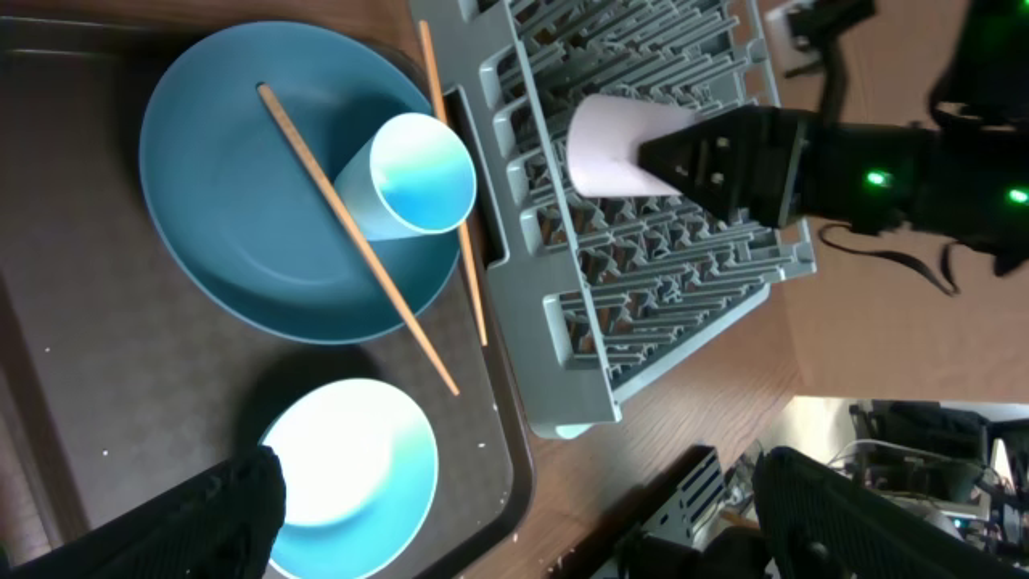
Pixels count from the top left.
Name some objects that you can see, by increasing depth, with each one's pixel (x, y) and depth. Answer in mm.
- dark brown tray: [121, 381]; 283 mm
- blue plate: [230, 200]; 327 mm
- wooden chopstick: [267, 95]; 339 mm
- light blue cup: [415, 176]; 359 mm
- light blue cup: [359, 460]; 361 mm
- gray dish rack: [595, 301]; 481 mm

